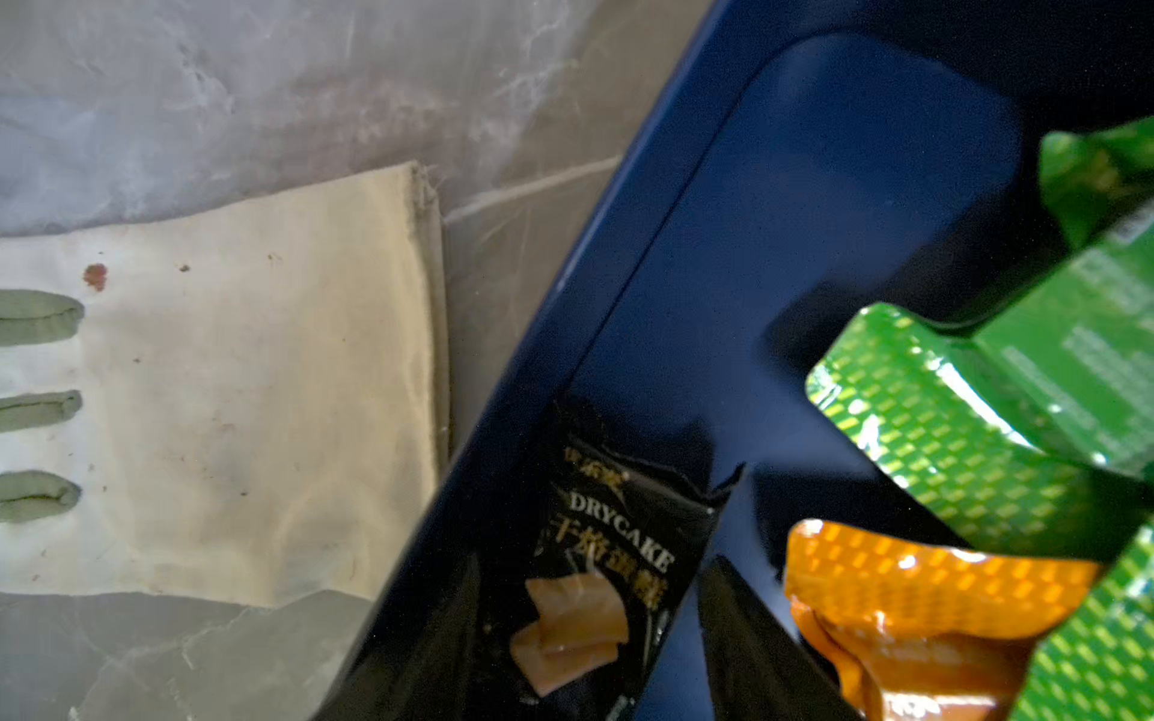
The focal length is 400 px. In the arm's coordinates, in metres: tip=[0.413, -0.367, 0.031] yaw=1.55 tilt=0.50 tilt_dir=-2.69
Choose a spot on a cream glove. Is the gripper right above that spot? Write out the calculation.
Cream glove: pixel (217, 374)
Where the gripper would land: (580, 575)
Error right in the picture ~ -0.137 m
Error up in the picture ~ 0.042 m
Picture right, in the arm's axes = (cos(yaw), sin(yaw)) = (cos(1.55), sin(1.55)) = (0.021, 1.000)
Picture up, in the arm's axes = (-sin(yaw), cos(yaw)) = (-1.000, 0.021)
Move = error right * picture right + error up * picture up = -0.137 * (0.021, 1.000) + 0.042 * (-1.000, 0.021) = (-0.045, -0.136) m
Target = tip + move = (0.413, -0.367) + (-0.045, -0.136) = (0.368, -0.503) m
Distance to move = sqrt((-0.045)**2 + (-0.136)**2) = 0.143 m
Lined up (within 0.02 m)? 0.143 >= 0.02, so no
